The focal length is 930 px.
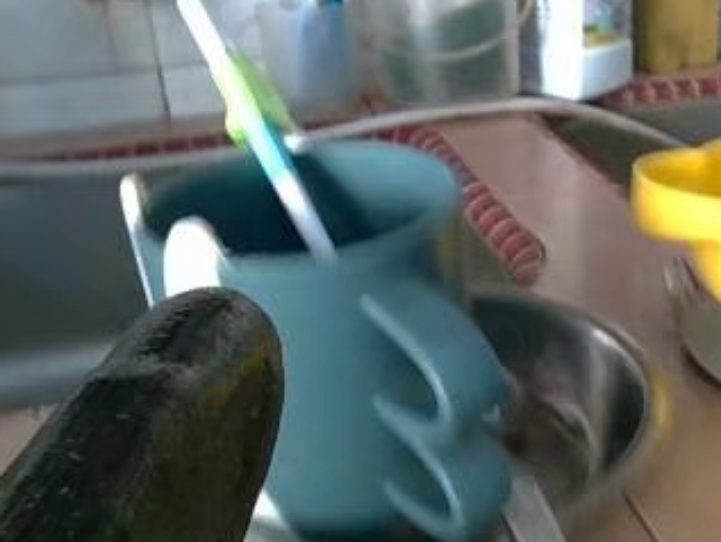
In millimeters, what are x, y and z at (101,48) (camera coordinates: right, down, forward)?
(-182, -158, 680)

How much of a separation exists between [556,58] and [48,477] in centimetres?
61.9

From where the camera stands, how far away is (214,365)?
0.085 meters

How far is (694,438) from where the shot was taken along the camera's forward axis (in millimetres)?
274

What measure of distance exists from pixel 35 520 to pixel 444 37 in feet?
1.864

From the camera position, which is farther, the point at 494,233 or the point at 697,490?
the point at 494,233

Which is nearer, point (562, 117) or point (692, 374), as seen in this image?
point (692, 374)

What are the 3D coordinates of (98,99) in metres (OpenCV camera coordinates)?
(-0.187, -0.125, 0.692)

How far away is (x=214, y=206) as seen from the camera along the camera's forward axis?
25.3 cm

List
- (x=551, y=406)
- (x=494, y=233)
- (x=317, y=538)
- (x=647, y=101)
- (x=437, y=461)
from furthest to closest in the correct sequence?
1. (x=647, y=101)
2. (x=494, y=233)
3. (x=551, y=406)
4. (x=317, y=538)
5. (x=437, y=461)

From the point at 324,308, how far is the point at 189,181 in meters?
0.072

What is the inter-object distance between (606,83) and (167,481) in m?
0.631

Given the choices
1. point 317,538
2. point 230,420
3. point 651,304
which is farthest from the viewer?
point 651,304

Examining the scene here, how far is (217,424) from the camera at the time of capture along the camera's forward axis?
8.3 centimetres

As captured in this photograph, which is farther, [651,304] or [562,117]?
[562,117]

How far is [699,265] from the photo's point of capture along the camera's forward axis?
295 millimetres

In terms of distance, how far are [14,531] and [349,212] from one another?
0.704 ft

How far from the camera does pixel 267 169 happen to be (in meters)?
0.260

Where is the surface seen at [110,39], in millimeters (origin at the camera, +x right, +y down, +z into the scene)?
(-175, -164, 678)

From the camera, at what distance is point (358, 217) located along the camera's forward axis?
0.273 meters

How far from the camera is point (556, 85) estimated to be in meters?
0.649

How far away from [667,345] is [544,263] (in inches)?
3.56

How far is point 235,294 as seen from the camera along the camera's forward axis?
0.100 m
